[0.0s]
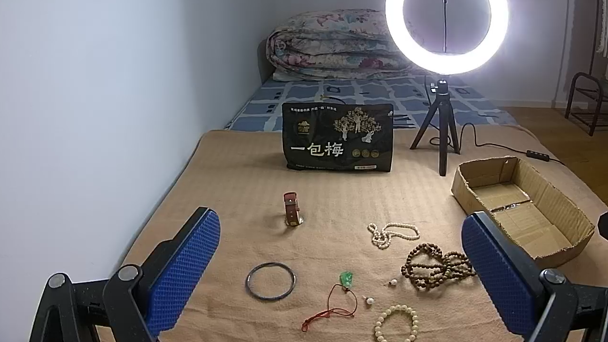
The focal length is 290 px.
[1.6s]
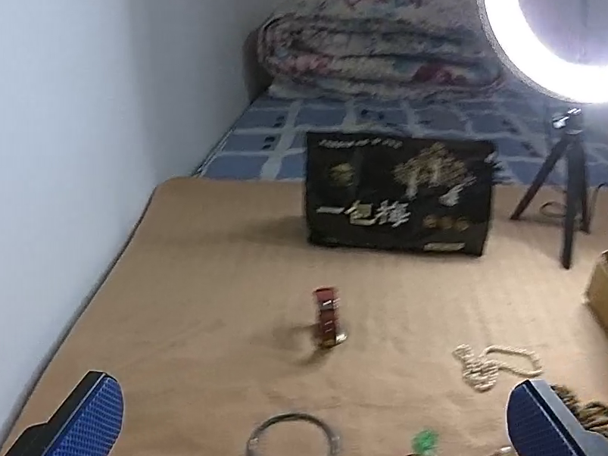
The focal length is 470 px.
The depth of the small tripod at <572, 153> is 53.2 cm.
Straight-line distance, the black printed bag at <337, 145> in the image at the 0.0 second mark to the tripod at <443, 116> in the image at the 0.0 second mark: 24.5 cm.
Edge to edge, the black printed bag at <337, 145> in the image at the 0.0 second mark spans 14.5 cm.
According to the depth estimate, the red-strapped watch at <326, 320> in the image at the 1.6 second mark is 42.4 cm from the camera.
